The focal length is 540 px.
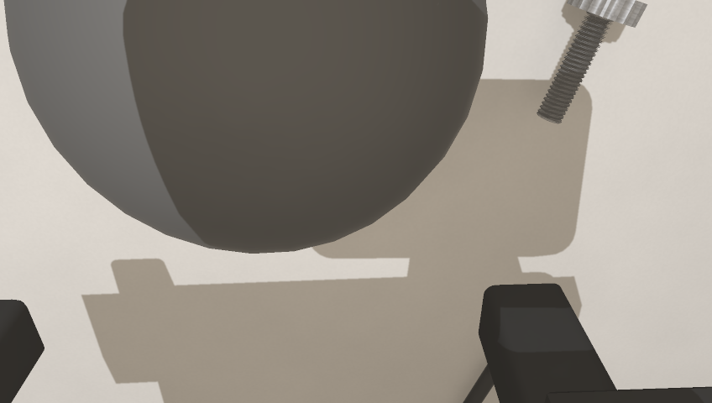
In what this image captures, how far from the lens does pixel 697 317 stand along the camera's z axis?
0.545 feet

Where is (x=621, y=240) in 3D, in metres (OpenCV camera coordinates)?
(0.074, 0.011, 0.149)

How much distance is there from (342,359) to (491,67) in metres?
0.096

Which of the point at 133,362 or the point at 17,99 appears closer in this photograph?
the point at 17,99

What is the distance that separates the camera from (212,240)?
70mm

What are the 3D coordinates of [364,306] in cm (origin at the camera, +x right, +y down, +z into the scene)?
(0.3, 3.0, 15.5)

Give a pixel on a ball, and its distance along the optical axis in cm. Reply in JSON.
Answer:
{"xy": [250, 107], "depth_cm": 5.3}

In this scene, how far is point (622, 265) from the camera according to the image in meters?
0.154

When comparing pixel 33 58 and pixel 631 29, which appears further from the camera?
pixel 631 29

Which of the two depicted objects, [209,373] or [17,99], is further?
[209,373]

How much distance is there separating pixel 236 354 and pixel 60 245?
5.7 centimetres

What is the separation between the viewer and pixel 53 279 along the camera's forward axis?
14.2 centimetres

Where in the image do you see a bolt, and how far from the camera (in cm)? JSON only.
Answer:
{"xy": [585, 50], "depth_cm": 11.2}

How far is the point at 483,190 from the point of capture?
0.138 m

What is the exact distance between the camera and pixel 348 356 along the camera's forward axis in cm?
16.4

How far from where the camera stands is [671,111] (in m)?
0.130

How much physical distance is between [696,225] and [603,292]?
31 millimetres

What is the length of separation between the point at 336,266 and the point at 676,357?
118 mm

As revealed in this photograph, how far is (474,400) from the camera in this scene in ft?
0.562
